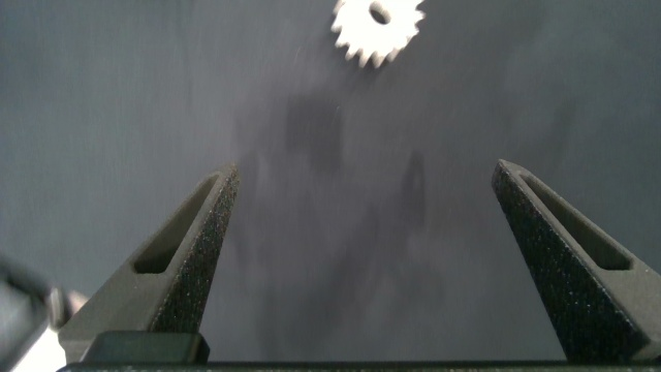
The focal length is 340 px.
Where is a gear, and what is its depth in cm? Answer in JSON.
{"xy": [377, 37], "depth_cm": 17.4}
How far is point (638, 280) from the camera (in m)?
0.07
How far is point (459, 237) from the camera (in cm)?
22.4
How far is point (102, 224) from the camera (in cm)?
20.1
